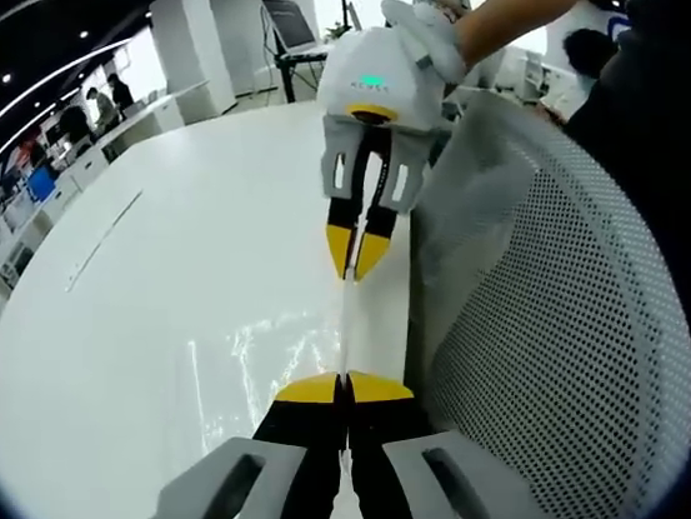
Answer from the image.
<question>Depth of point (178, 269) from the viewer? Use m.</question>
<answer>0.295 m</answer>
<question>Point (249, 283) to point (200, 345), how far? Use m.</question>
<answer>0.086 m</answer>
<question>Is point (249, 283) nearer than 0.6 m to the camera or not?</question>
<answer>Yes</answer>
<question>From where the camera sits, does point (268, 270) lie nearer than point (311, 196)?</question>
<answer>Yes</answer>
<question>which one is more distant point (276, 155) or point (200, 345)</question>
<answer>Point (276, 155)</answer>
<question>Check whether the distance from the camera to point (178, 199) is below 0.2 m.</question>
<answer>No</answer>
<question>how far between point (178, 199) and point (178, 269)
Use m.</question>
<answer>0.198 m</answer>
